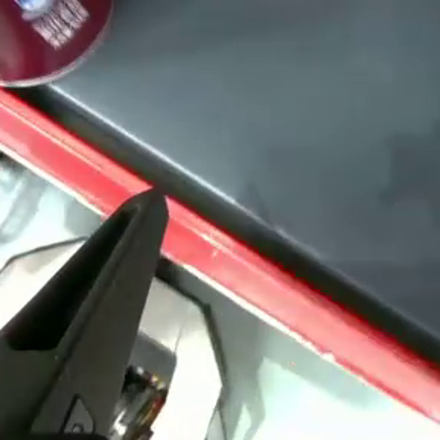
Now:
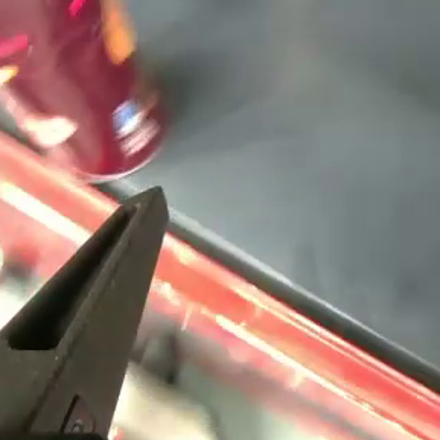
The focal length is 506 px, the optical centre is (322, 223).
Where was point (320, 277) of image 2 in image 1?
[296, 209]
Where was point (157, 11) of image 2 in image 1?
out of view
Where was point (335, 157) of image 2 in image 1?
[335, 19]
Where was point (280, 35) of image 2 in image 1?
out of view
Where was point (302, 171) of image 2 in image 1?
[281, 39]
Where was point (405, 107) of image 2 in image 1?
out of view
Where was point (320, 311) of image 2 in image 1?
[292, 258]
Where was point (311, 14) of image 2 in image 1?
out of view
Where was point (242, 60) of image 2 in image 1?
out of view
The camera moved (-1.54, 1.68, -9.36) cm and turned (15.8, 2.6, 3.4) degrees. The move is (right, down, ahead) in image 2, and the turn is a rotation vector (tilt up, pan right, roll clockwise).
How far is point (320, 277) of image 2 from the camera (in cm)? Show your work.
Same point in image 1: (296, 209)
Lens distortion: small
Without the rotation = (296, 209) rotated by (-15.8, -2.6, -3.4) degrees = (275, 354)
Disparity in y = 354 - 277 = 77 px
Pixels from centre = 354 - 223 = 131 px
Depth = (focal length * move down - pixels from centre * move ahead) / disparity = (506 * 1.68 - 131 * (-9.36)) / 77 = (850.08 - (-1226.16)) / 77 = 2076.24 / 77 = 27.0 cm
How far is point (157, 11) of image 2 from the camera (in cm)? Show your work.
Same point in image 1: out of view, so can't triangulate
Depth: about 33.5 cm
